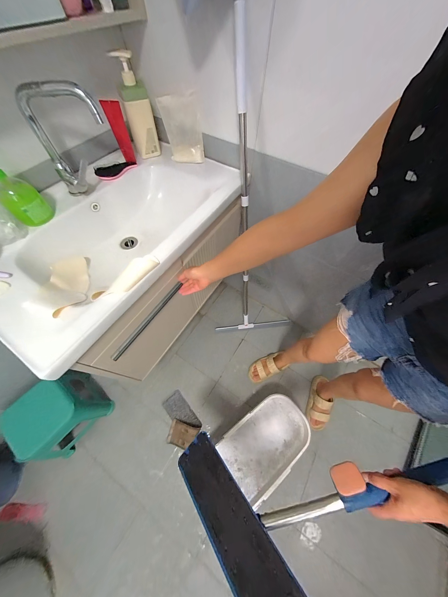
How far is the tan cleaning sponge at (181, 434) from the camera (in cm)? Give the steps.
Edge pixels: (170, 425), (198, 433)
Physical size parallel to the image plane ≈ 13.9 cm
Size in pixels = √((198 - 170)² + (433 - 425)²) = 29 px
Focal length ≈ 190 px
Depth = focal length · physical size / size in pixels = 190 · 13.9 / 29 = 91.1 cm
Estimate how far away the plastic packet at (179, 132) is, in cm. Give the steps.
Edge pixels: (175, 94), (187, 163)
Physical size parallel to the image plane ≈ 23.4 cm
Size in pixels = √((187 - 175)² + (163 - 94)²) = 70 px
Depth = focal length · physical size / size in pixels = 190 · 23.4 / 70 = 63.5 cm
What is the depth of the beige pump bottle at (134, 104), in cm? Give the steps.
Edge pixels: (119, 49), (153, 157)
Physical size parallel to the image plane ≈ 36.3 cm
Size in pixels = √((153 - 119)² + (157 - 49)²) = 113 px
Depth = focal length · physical size / size in pixels = 190 · 36.3 / 113 = 61.0 cm
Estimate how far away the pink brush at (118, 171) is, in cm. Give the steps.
Edge pixels: (94, 173), (136, 165)
Physical size parallel to the image plane ≈ 14.5 cm
Size in pixels = √((136 - 94)² + (173 - 165)²) = 43 px
Depth = focal length · physical size / size in pixels = 190 · 14.5 / 43 = 64.1 cm
